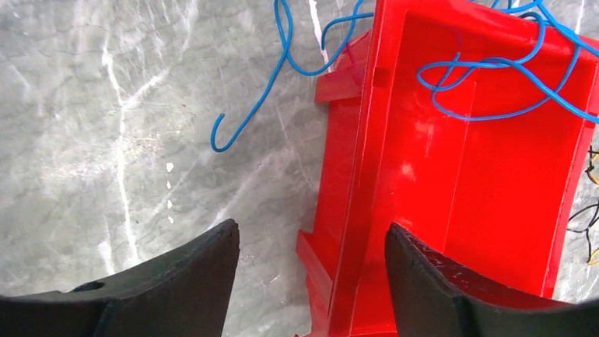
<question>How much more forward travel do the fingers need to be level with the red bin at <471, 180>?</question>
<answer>64mm.</answer>
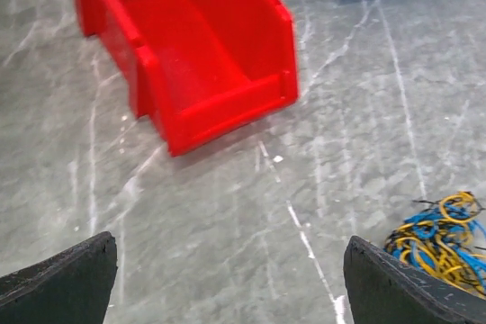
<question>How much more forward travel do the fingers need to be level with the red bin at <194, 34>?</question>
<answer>259mm.</answer>
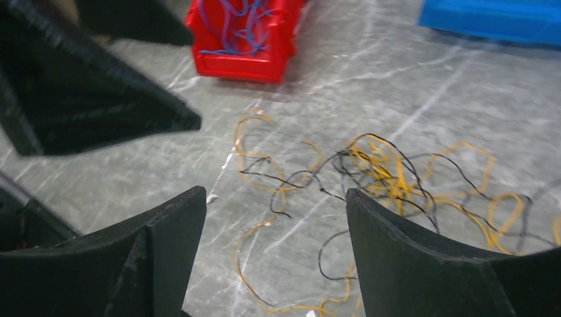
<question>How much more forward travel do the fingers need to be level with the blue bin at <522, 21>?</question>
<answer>196mm.</answer>
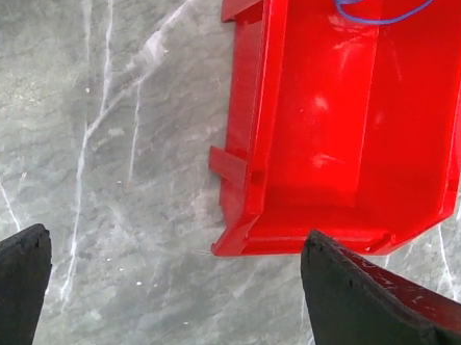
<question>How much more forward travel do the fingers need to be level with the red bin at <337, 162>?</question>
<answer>124mm.</answer>
